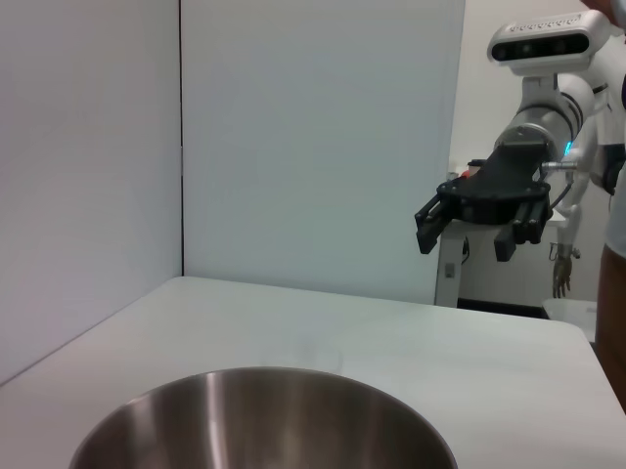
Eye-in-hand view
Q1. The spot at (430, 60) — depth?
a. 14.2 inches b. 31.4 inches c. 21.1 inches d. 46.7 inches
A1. b.

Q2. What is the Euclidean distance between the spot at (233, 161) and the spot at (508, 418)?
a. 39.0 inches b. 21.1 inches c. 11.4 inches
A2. b.

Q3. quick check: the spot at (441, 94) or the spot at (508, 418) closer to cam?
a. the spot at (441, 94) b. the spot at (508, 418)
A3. b.

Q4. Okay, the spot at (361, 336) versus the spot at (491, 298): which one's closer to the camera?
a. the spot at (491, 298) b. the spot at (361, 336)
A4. b.

